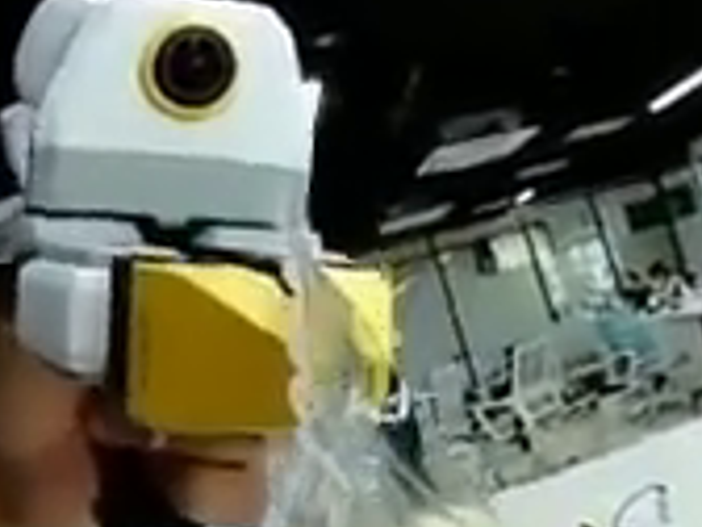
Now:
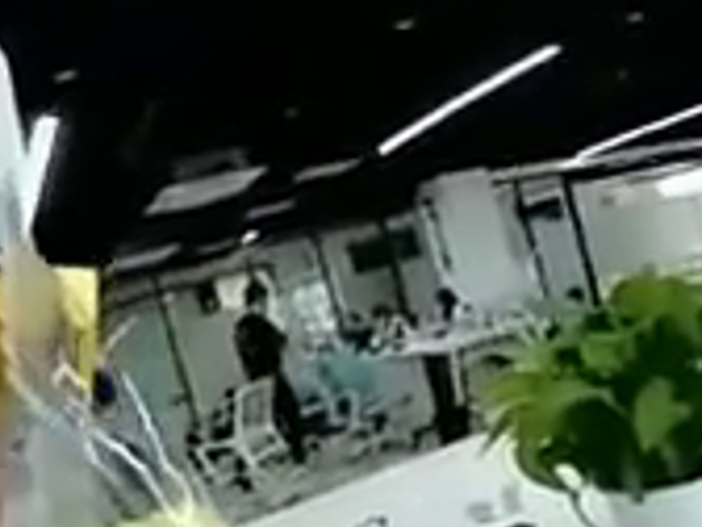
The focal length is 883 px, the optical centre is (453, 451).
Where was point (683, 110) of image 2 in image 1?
out of view
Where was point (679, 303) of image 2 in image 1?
out of view
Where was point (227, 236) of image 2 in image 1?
[501, 195]
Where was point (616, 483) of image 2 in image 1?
out of view
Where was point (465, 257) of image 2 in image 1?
out of view
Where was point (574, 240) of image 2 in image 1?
out of view
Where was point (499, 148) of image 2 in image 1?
out of view
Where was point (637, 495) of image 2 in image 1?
out of view
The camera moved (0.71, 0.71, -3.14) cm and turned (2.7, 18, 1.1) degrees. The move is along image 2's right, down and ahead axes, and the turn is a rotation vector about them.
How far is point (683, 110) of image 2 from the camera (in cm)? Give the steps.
In image 1: out of view, so can't triangulate
Depth by eye ≈ 547.2 cm
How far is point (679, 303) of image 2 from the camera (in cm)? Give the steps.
In image 1: out of view, so can't triangulate
Depth by eye ≈ 77.4 cm
